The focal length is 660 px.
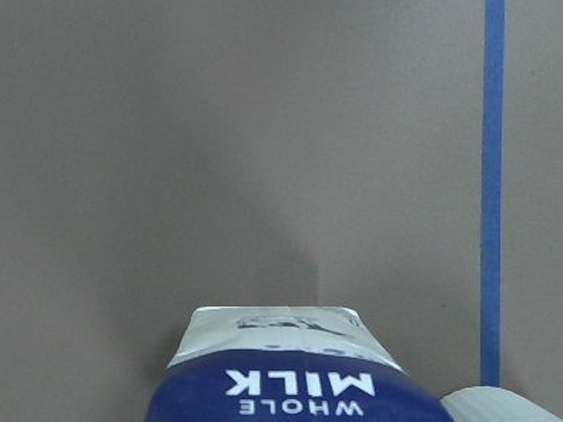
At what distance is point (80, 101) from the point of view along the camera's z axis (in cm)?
31.8

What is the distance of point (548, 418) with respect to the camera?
282 mm

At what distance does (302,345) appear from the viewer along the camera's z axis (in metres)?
0.22

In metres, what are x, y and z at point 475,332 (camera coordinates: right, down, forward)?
(0.096, 0.061, 0.335)

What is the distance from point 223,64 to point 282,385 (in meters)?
0.18

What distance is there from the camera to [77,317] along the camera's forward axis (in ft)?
1.05

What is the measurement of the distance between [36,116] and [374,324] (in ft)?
0.64

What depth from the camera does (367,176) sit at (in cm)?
33.0

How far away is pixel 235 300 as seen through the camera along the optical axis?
32.6cm

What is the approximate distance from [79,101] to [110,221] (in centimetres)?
6.0

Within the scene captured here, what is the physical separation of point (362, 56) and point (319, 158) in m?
0.06

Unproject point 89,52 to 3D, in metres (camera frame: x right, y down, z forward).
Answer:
(-0.093, -0.077, 0.318)

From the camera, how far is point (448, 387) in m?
0.34

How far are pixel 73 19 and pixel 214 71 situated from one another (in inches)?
2.87

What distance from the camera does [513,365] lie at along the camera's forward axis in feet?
1.11

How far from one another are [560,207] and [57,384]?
0.26 metres

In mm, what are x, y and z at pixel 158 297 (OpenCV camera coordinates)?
(-60, 42, 323)

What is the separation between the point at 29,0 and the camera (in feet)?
1.03
